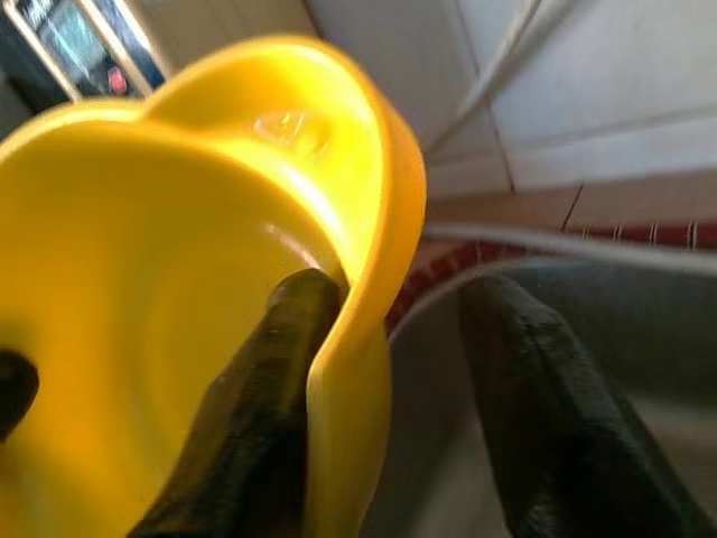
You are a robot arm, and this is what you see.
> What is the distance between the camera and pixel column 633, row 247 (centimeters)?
25.7
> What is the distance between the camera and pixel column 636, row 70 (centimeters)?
27.6
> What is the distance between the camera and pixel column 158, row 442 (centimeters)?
14.6
